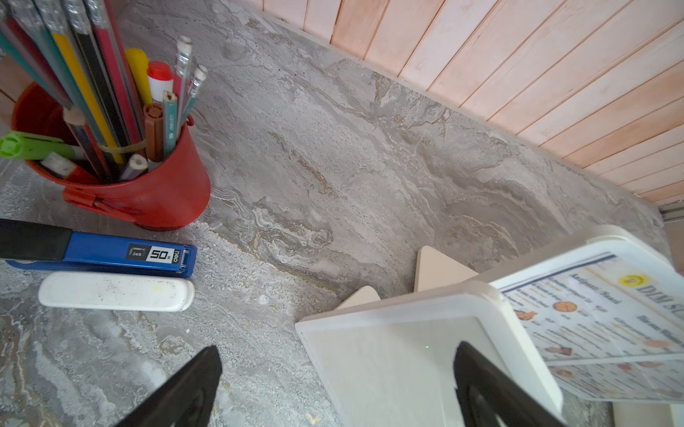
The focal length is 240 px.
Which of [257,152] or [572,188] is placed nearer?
[257,152]

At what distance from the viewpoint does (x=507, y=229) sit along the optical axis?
1.316ft

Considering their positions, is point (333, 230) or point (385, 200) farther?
point (385, 200)

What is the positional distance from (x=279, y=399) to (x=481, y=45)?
527 mm

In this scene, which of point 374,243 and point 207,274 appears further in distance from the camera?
point 374,243

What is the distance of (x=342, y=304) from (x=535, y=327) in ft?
0.640

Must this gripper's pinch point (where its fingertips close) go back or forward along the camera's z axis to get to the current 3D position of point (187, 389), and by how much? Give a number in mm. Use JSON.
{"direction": "back", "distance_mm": 21}

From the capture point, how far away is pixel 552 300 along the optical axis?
0.196 m

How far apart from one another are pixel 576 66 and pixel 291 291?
1.744 ft

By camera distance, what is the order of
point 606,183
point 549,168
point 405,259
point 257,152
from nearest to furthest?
point 257,152 < point 405,259 < point 549,168 < point 606,183

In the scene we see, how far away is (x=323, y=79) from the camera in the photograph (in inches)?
14.60

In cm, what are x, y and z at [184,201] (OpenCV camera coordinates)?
(-14.2, -1.5, 22.5)

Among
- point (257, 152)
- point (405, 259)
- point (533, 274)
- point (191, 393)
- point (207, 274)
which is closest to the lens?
point (191, 393)

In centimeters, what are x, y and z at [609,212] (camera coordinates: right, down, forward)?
(56.8, -1.1, 49.7)

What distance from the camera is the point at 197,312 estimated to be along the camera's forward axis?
0.813 feet

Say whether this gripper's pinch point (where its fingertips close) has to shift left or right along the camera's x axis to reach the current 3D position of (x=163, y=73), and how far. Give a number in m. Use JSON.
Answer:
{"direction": "left", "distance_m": 0.114}

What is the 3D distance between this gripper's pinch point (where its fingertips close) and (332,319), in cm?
10.7

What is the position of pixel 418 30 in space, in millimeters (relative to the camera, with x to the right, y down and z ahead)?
(126, -269, 367)

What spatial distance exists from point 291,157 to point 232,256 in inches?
5.49

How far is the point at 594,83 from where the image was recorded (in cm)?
39.0

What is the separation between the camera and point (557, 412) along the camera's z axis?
0.293ft

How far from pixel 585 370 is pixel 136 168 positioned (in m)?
0.472

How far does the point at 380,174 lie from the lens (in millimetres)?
356

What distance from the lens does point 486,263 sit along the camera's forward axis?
1.216ft

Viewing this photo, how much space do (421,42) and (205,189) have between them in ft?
1.254

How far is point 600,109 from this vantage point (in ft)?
1.388

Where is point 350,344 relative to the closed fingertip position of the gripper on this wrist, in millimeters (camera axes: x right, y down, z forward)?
(11, 43, 93)
